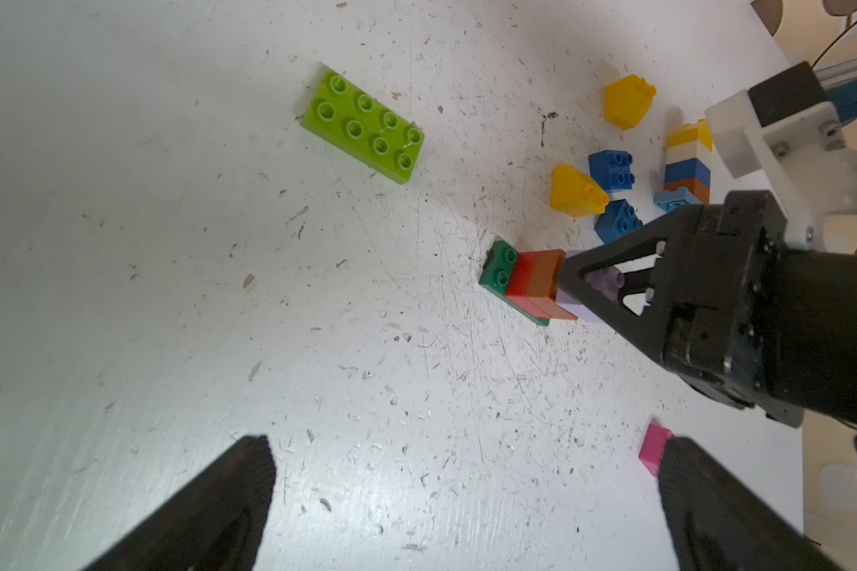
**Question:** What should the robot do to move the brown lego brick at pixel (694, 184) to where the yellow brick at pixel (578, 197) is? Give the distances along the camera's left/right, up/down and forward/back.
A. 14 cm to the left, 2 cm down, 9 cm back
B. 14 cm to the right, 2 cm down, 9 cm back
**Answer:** A. 14 cm to the left, 2 cm down, 9 cm back

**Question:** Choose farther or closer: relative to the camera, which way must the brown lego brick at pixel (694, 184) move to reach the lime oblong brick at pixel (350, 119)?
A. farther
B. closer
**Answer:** B. closer

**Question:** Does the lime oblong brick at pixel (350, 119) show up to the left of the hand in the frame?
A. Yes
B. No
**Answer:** A. Yes

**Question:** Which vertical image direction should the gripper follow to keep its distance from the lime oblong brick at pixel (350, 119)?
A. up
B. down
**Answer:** B. down

